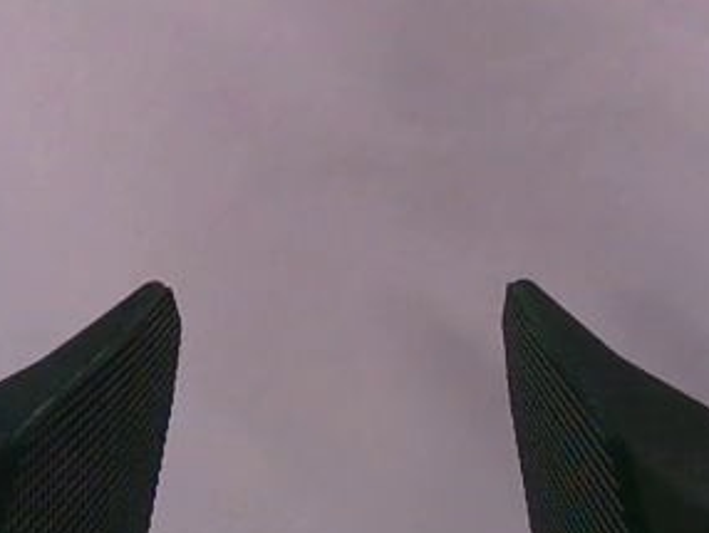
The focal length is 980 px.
nearer to lens (the point at 321,11 / the point at 167,338): the point at 167,338
viewer distance to the point at 162,172: 25.5 cm
closer to camera (the point at 705,95 vs the point at 90,454): the point at 90,454
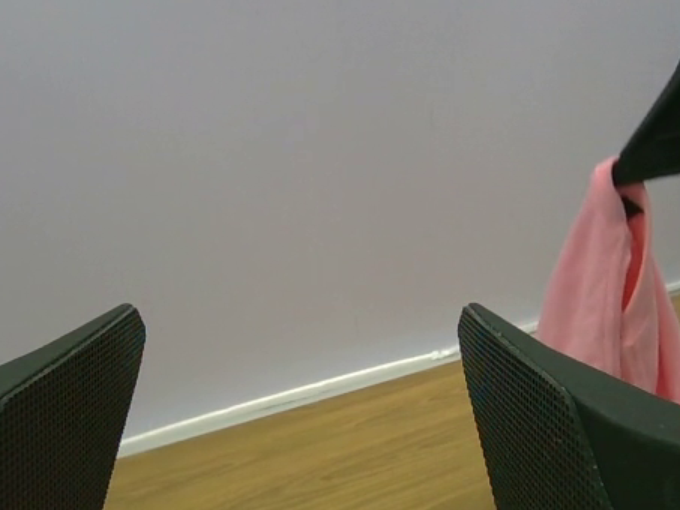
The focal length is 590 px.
viewer distance to the point at 424,437: 67.2 cm
closer to camera (the point at 448,449 vs the point at 376,219): the point at 448,449
